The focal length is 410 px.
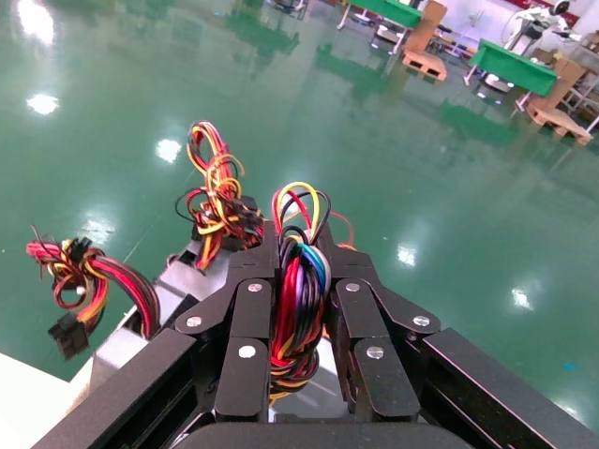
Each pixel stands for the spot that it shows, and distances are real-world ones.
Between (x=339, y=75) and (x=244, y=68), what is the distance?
1.105 meters

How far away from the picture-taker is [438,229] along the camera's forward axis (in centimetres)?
251.7

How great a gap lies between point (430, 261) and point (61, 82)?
2.270m

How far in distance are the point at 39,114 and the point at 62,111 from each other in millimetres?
111

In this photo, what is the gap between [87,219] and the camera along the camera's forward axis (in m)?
1.571

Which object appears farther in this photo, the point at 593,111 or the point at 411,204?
the point at 593,111

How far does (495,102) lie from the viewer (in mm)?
5272

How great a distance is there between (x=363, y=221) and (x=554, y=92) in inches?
197.88

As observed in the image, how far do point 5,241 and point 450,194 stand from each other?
2609mm

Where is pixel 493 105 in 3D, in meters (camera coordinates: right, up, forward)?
(2.355, 1.452, 5.162)

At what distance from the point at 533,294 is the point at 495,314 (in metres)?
0.414

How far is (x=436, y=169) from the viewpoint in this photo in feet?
10.341

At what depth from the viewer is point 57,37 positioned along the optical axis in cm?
254.7

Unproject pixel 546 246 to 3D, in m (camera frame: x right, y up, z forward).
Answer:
(1.635, -0.151, 2.828)

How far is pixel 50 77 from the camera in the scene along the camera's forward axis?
2193mm

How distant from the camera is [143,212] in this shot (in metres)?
1.705

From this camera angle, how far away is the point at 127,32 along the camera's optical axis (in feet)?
9.718

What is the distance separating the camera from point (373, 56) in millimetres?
4862

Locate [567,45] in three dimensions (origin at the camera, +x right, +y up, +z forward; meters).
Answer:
(3.713, 2.490, 5.952)

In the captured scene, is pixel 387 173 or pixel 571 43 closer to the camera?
pixel 387 173

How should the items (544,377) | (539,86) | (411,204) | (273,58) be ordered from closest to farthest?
(544,377) → (411,204) → (273,58) → (539,86)

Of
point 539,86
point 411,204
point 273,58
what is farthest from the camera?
point 539,86

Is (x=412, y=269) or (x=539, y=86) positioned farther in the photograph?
(x=539, y=86)
